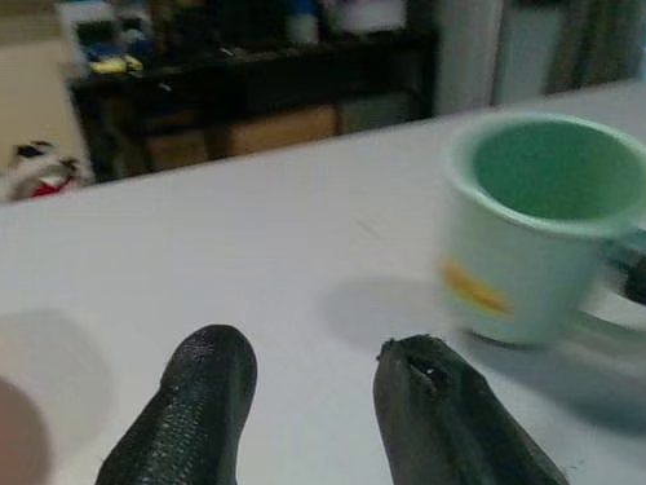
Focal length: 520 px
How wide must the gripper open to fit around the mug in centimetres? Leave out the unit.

8.6

